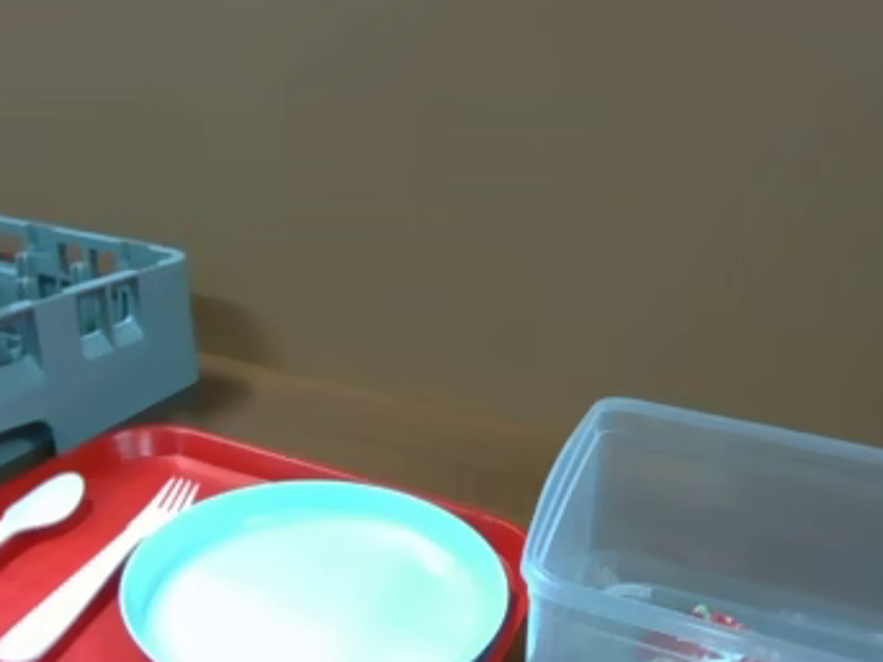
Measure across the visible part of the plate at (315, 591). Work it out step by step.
True span ~ 17.7 cm
Opposite edges: (122, 604), (505, 604)
Span in pixels = 505 - 122 = 383 px
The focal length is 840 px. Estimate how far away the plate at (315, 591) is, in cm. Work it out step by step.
Depth = focal length * true span / span in pixels = 840 * 17.7 / 383 = 38.8 cm
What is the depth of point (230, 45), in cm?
60.7
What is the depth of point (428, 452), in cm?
58.1
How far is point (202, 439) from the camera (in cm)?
53.8
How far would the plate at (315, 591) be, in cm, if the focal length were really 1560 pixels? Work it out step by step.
Depth = focal length * true span / span in pixels = 1560 * 17.7 / 383 = 72.1 cm
